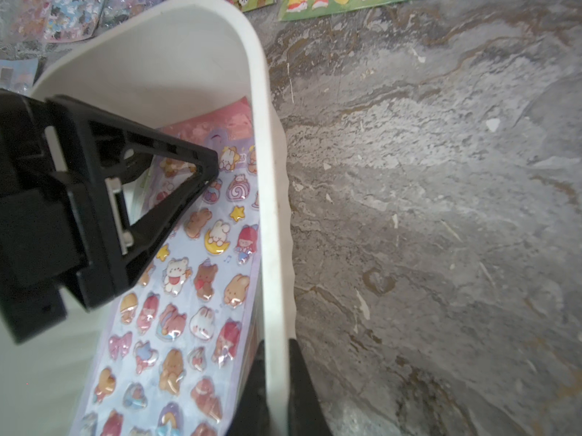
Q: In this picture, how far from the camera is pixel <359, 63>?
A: 0.14 m
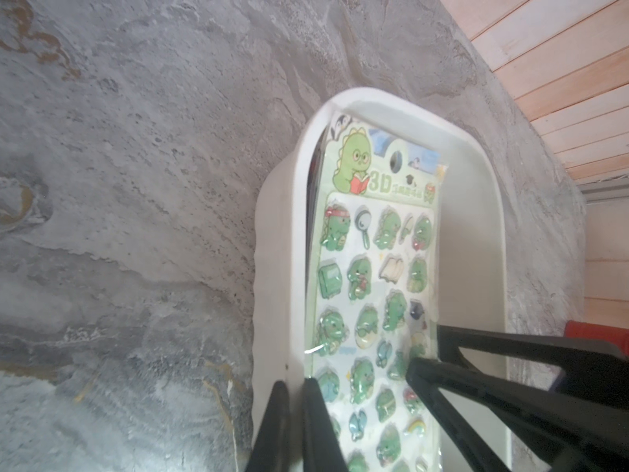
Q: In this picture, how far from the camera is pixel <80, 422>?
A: 0.10 m
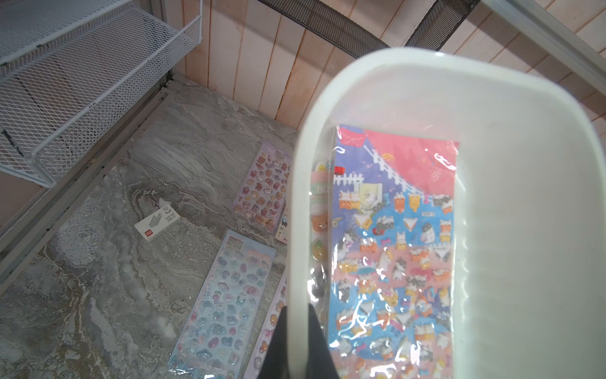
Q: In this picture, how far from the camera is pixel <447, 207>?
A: 0.14 m
